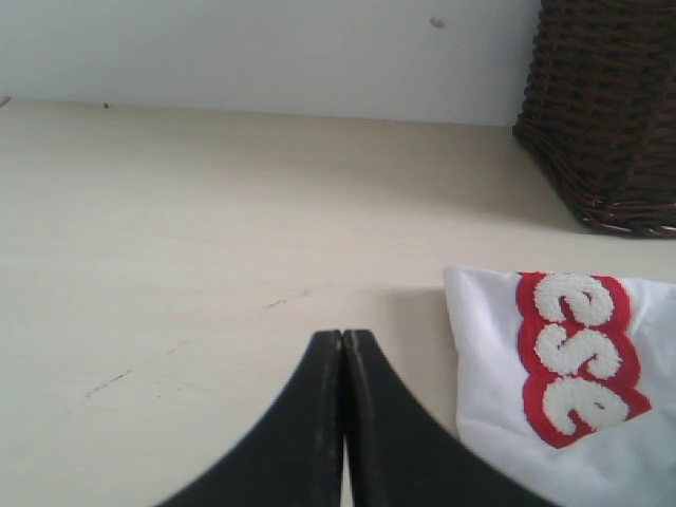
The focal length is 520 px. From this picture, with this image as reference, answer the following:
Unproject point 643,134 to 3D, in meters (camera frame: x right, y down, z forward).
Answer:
(0.254, -0.079, 0.434)

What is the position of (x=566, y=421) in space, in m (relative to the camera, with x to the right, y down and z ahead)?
(0.129, 0.107, 0.293)

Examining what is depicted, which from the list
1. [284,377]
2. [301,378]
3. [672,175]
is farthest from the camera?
[672,175]

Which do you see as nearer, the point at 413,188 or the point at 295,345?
the point at 295,345

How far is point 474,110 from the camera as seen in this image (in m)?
0.688

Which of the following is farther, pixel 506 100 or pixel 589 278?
pixel 506 100

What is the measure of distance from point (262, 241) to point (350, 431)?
1.187ft

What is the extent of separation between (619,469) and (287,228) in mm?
302

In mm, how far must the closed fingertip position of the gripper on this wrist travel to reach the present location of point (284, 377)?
223

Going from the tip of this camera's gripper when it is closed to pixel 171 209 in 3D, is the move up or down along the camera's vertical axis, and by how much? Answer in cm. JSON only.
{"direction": "up", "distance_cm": 5.1}

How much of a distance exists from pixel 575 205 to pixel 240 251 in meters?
0.328

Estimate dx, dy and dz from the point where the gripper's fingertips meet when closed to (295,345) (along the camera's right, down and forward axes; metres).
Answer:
(-0.030, 0.047, 0.234)

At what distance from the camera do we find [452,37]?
24.99 inches

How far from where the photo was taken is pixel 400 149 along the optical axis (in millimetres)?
624

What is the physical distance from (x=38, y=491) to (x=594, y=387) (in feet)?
1.006

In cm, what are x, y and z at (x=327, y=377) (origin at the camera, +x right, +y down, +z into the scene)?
(-0.1, 2.6, 9.3)

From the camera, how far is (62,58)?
0.653 m

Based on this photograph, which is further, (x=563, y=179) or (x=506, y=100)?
(x=506, y=100)

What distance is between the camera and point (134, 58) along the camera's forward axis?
0.653m

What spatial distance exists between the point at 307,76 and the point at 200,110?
5.86 inches

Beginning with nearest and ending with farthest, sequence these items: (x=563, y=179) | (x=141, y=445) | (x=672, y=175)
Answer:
1. (x=141, y=445)
2. (x=672, y=175)
3. (x=563, y=179)

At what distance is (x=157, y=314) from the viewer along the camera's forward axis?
37.1cm

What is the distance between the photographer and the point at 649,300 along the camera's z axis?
1.126ft

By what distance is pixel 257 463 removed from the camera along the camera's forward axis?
0.222 ft

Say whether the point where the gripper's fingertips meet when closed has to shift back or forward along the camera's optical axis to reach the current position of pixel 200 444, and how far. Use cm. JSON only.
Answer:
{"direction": "forward", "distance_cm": 17.0}

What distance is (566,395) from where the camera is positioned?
1.005 feet

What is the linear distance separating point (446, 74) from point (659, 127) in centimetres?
28.7
